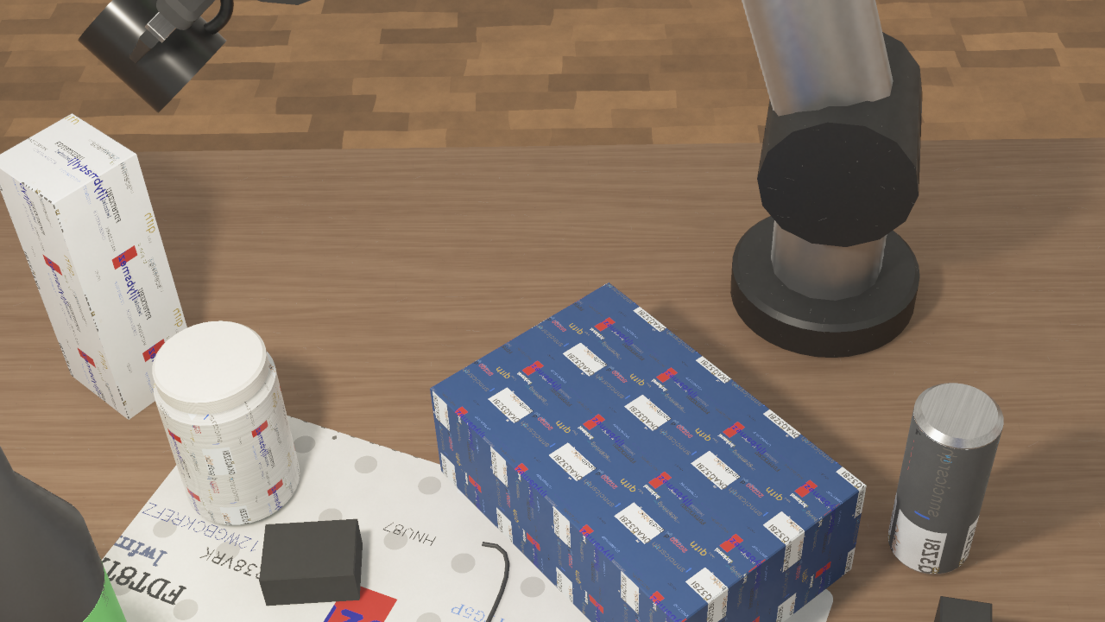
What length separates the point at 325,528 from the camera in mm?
967

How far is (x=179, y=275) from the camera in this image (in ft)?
3.919

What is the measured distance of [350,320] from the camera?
1.150 m

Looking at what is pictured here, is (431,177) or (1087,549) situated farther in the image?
(431,177)

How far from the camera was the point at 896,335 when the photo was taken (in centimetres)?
111.0

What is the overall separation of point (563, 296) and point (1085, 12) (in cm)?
210.3

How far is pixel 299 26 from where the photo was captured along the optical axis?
9.691 feet

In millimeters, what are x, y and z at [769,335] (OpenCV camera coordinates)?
(164, 19, 1106)

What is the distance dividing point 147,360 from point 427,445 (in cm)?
21.5

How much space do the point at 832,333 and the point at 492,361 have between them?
26.4 centimetres

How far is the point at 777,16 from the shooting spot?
3.088 ft

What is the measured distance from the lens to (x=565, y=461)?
925 mm

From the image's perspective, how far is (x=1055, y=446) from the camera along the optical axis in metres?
1.034

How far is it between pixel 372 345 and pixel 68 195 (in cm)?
27.2

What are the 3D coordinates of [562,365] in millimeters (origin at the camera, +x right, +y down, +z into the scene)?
(7, 37, 984)

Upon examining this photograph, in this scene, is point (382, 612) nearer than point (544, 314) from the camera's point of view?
Yes

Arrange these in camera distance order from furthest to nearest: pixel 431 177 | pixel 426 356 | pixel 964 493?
pixel 431 177
pixel 426 356
pixel 964 493
